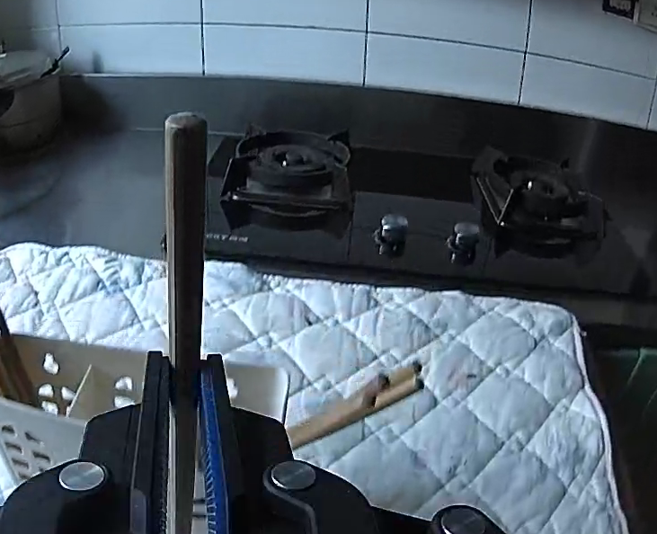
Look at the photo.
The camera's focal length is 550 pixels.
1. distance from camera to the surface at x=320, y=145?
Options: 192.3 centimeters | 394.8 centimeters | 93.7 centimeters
93.7 centimeters
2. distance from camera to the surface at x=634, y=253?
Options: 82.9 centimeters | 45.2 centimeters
82.9 centimeters
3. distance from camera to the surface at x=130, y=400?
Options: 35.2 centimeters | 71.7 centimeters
35.2 centimeters
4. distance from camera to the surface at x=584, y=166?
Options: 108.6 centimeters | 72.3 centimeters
108.6 centimeters
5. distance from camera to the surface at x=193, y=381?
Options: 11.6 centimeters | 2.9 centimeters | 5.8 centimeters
11.6 centimeters
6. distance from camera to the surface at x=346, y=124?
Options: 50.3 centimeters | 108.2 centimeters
108.2 centimeters
